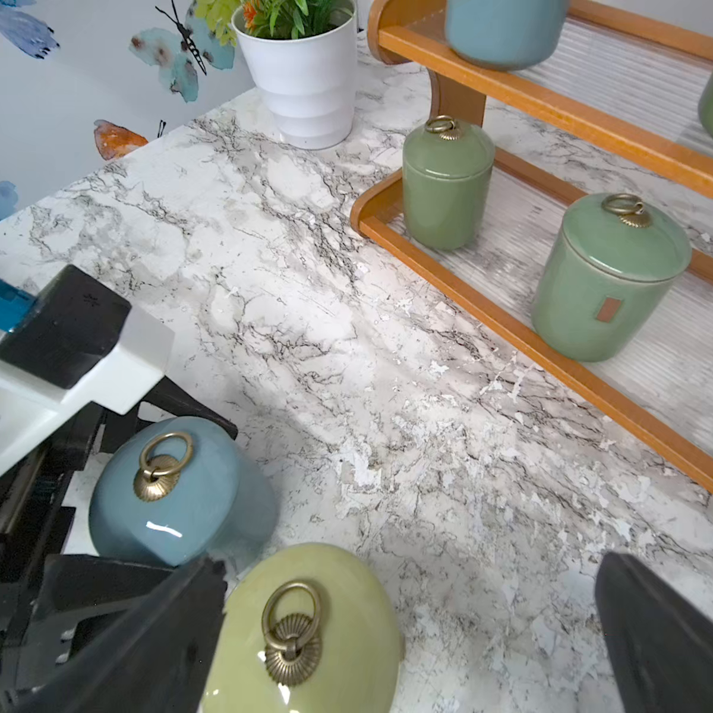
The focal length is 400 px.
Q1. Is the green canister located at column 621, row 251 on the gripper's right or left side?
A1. Pretty sure it's right.

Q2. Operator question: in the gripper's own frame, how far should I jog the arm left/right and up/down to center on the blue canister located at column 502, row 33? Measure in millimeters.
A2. It's 57 mm right and 139 mm up in the gripper's frame.

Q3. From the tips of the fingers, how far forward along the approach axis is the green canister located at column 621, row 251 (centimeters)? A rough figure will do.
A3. Approx. 18 cm.

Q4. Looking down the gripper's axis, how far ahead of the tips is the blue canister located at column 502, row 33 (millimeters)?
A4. Roughly 222 mm ahead of the tips.

